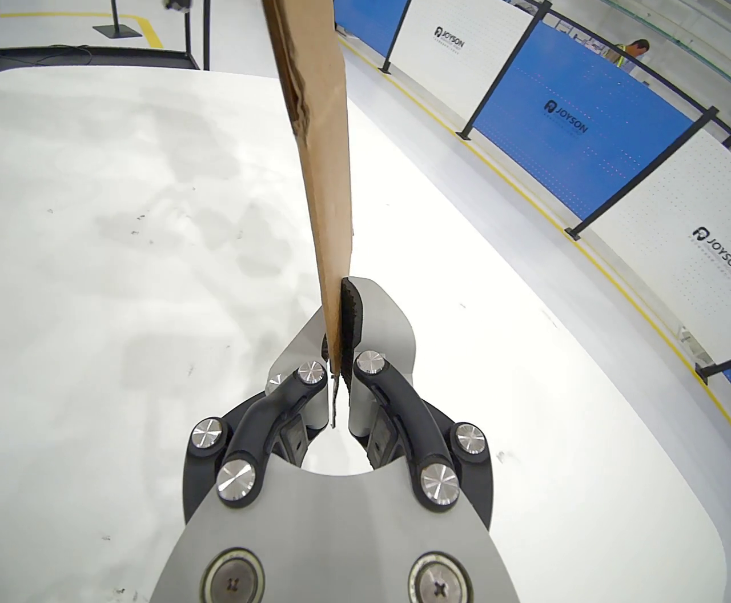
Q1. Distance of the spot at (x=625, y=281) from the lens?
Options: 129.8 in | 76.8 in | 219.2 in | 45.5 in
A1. 76.8 in

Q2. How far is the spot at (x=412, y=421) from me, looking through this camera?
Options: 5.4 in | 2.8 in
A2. 2.8 in

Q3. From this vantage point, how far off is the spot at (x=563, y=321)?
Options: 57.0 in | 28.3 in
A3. 57.0 in

